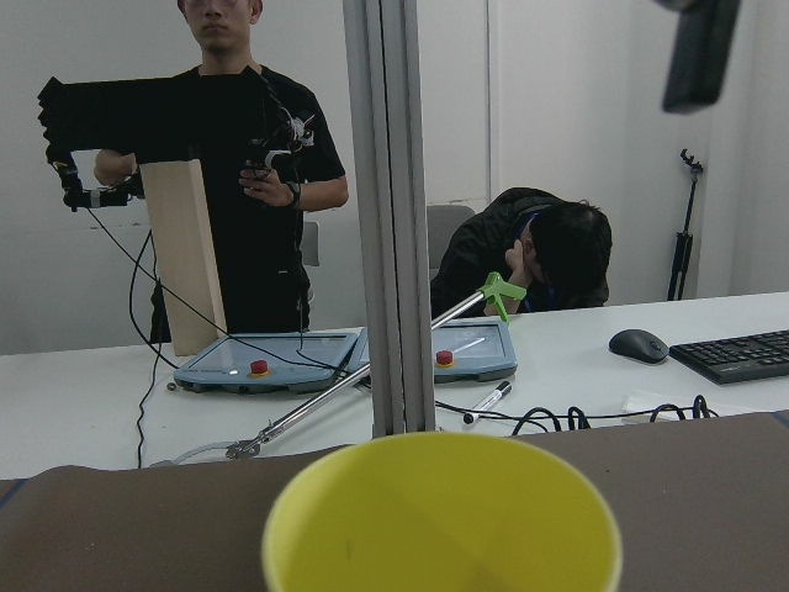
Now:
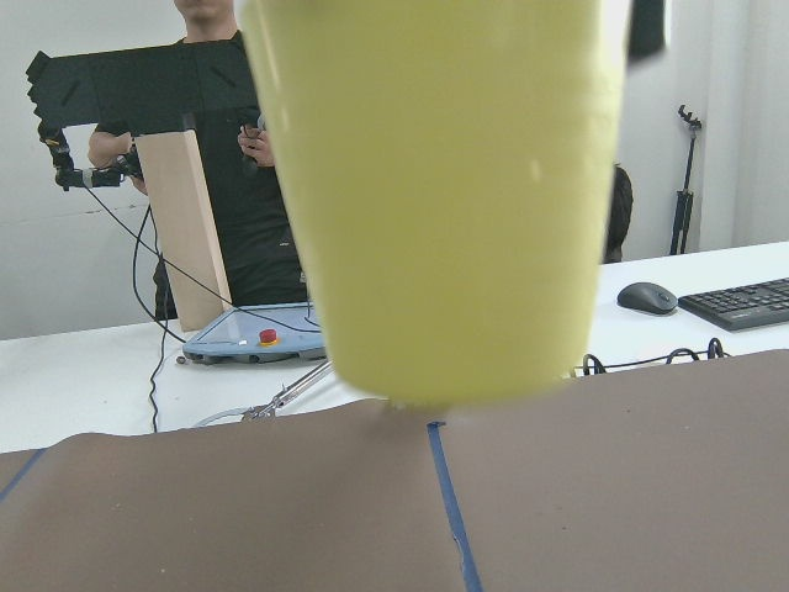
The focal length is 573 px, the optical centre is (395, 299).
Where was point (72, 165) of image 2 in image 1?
[80, 187]
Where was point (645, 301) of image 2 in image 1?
[636, 349]
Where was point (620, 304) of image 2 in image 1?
[612, 350]
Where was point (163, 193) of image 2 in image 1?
[164, 219]
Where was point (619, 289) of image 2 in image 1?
[611, 335]
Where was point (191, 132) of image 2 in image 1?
[196, 161]
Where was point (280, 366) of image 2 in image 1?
[269, 398]
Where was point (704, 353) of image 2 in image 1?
[689, 409]
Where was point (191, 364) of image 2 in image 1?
[181, 391]
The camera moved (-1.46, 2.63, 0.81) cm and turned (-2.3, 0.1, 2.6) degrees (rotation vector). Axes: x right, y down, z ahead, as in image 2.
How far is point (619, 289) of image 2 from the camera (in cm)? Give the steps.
In image 1: (611, 335)
Lens distortion: small
Corrected for the turn = (611, 335) rotated by (2.3, -0.1, -2.6) degrees = (610, 302)
Shift in y = 302 - 289 = 13 px
Pixels from centre = 302 - 299 = 3 px
Depth = (focal length × move down - pixels from centre × move ahead) / shift = (573 × 2.63 - 3 × 0.81) / 13 = (1506.99 - 2.43) / 13 = 1504.56 / 13 = 115.7 cm
